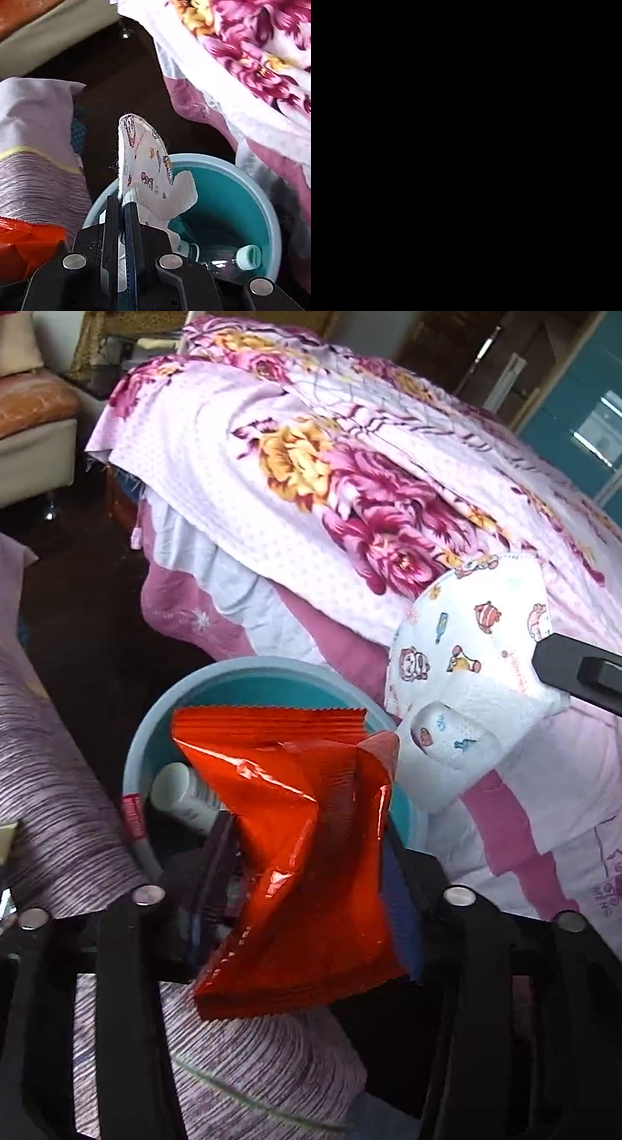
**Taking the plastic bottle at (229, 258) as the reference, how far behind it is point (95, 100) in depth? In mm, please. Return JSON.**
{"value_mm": 811}

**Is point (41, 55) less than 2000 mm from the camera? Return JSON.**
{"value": true}

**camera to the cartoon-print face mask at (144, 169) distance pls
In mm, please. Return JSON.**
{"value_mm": 151}

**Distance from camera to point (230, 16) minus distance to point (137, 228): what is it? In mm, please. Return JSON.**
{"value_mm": 180}

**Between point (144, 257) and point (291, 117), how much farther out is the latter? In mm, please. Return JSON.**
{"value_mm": 142}

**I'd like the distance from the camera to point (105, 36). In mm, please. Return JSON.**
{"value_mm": 1347}

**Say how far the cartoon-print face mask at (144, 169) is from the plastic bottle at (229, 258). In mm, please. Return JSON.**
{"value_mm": 289}

